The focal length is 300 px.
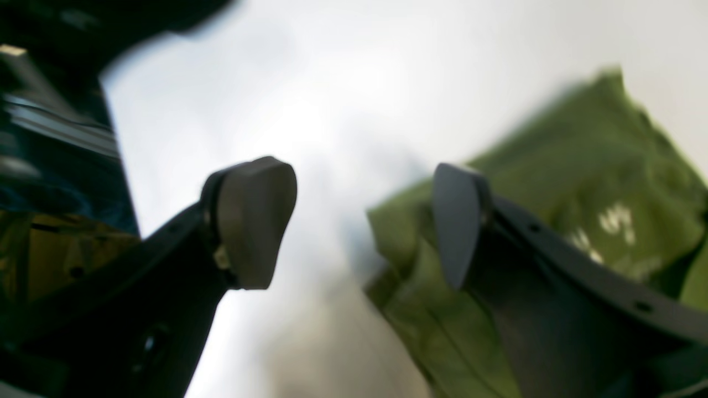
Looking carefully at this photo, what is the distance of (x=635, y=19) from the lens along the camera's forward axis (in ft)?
0.596

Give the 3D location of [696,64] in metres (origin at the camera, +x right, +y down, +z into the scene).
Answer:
(0.188, -0.074, 0.163)

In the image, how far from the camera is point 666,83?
0.167 meters

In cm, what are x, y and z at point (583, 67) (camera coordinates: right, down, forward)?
(14.4, -8.3, 18.8)

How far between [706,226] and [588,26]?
0.136 metres

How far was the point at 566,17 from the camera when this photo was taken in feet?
0.657

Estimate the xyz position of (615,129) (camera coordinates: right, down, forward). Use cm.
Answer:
(14.8, -4.0, 17.0)

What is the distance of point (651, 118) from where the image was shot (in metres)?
0.166

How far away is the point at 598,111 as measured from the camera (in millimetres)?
176

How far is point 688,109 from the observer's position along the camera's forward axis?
0.524 feet

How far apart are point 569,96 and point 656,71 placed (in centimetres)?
4.5

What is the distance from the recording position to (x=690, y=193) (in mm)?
150

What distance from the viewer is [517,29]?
212mm

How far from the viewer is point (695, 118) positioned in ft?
0.517

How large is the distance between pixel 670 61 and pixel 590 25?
0.050 m

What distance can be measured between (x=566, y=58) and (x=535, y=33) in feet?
0.094
